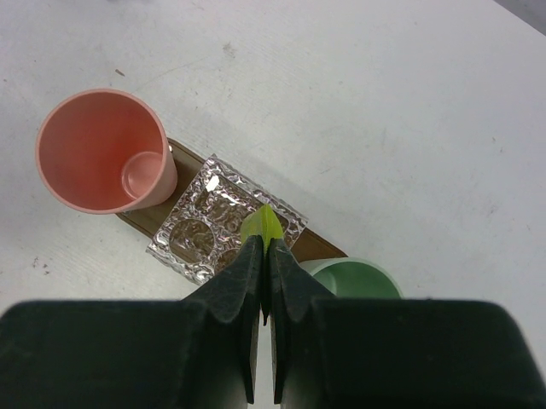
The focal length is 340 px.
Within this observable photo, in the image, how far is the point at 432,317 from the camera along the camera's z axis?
0.106 feet

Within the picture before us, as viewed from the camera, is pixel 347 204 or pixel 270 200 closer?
pixel 270 200

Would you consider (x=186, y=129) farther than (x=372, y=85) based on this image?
No

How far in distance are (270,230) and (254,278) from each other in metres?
0.045

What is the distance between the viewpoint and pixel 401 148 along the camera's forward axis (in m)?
0.414

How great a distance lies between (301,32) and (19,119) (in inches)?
13.44

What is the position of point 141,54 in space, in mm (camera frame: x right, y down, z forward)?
(-152, -173, 389)

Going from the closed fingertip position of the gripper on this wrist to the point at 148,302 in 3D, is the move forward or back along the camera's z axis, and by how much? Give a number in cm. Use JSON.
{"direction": "back", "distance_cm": 11.6}

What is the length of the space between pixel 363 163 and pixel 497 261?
212mm

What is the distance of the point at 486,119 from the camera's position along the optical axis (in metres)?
0.429

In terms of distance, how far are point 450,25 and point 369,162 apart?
217mm

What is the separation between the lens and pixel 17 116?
37.0 cm

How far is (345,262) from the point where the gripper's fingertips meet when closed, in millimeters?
115

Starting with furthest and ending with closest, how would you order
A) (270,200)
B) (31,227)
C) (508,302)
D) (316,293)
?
(508,302) → (31,227) → (270,200) → (316,293)

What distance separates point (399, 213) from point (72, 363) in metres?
0.416

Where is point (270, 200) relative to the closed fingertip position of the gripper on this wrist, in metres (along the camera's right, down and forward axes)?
(0.003, -0.021, 0.133)

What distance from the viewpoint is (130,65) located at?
38.7 centimetres

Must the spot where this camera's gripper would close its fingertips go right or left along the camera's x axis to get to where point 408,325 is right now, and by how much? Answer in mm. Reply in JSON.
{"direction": "right", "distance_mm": 16}

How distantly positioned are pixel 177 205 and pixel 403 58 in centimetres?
34.1

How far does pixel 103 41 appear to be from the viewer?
1.265 ft

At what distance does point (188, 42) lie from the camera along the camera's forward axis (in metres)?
0.396

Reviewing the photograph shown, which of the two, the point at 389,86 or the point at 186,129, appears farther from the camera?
the point at 389,86

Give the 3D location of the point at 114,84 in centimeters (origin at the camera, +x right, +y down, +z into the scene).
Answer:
(-18.0, -13.7, 38.3)

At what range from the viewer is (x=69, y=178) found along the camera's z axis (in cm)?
25.0

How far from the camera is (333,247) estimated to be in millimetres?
369

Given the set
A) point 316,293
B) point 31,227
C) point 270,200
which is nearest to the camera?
point 316,293

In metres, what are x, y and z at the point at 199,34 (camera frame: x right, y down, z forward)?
(-0.086, -0.202, 0.398)
